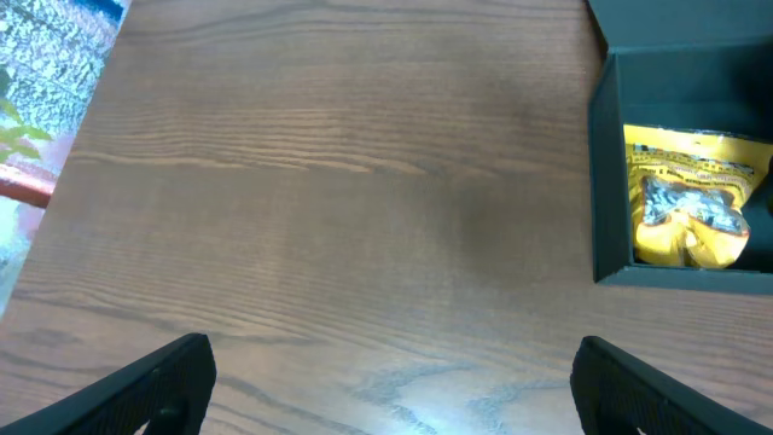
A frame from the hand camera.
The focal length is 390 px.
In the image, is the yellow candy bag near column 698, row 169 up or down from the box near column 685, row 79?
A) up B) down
B
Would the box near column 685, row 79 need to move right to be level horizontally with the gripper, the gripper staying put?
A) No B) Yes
A
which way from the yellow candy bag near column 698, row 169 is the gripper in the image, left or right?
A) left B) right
A
